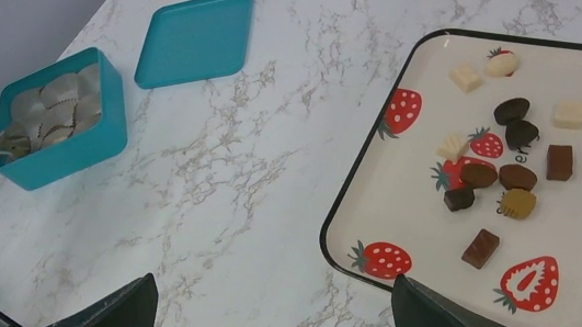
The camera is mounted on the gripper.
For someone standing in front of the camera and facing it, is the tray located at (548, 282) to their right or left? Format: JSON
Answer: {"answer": "left"}
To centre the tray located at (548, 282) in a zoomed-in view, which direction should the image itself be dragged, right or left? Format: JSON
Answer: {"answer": "left"}
